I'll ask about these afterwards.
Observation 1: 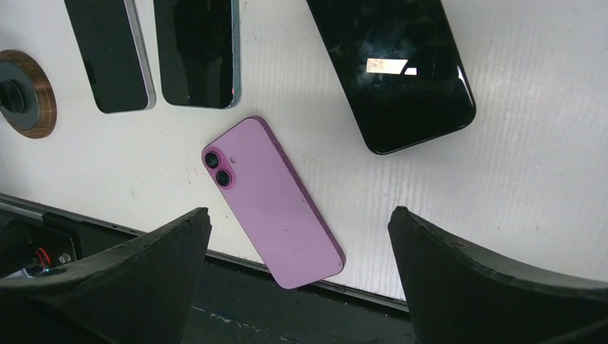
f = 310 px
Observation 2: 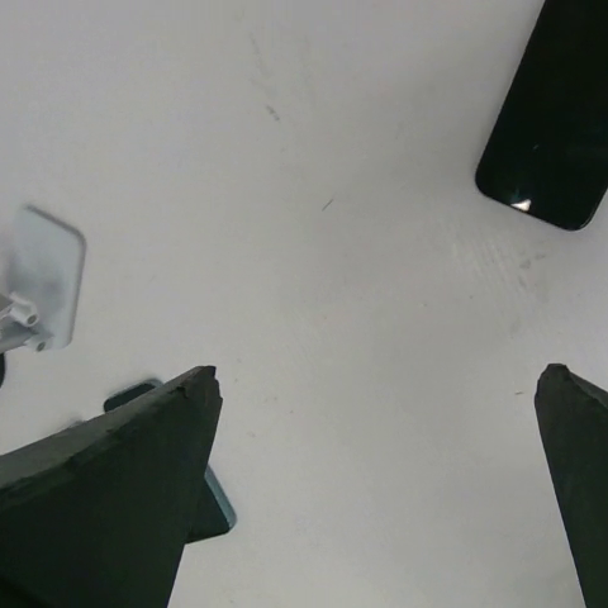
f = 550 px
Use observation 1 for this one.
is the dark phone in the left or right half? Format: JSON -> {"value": "left"}
